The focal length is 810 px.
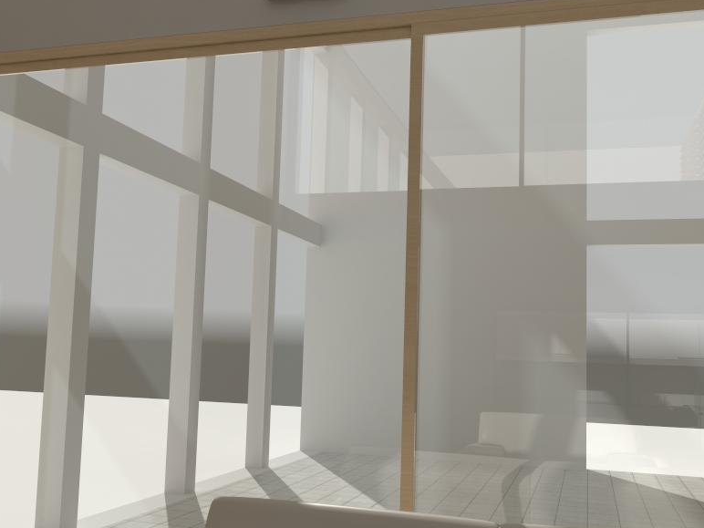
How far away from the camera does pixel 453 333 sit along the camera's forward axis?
10.3 ft

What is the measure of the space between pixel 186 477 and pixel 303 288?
3.11 feet

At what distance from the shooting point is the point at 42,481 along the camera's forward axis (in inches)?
142

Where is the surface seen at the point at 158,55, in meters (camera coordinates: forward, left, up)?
(3.67, 0.88, 0.95)

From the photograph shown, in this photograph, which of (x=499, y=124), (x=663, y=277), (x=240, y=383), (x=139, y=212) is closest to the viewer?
(x=663, y=277)

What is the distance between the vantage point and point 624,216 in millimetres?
3013

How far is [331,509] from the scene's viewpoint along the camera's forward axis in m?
2.39

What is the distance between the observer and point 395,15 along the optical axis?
3348 millimetres

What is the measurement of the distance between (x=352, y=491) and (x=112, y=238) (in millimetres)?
1552

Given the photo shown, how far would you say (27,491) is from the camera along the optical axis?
11.8 feet

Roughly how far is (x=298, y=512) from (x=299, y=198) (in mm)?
1429

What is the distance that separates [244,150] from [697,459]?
84.2 inches

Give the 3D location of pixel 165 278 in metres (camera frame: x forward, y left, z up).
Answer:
(3.54, 0.82, -0.06)

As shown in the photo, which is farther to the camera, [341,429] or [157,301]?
[157,301]

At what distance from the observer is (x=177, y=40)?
362 cm

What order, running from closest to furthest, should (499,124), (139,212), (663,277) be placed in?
(663,277) < (499,124) < (139,212)

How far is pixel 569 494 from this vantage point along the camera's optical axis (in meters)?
2.95

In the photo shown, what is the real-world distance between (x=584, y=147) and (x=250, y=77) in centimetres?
145

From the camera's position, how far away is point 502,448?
3.04m

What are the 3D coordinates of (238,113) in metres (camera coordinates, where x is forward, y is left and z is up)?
(3.53, 0.50, 0.66)

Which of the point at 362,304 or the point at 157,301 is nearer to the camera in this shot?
the point at 362,304

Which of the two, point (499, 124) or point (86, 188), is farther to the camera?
point (86, 188)

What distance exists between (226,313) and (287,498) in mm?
809
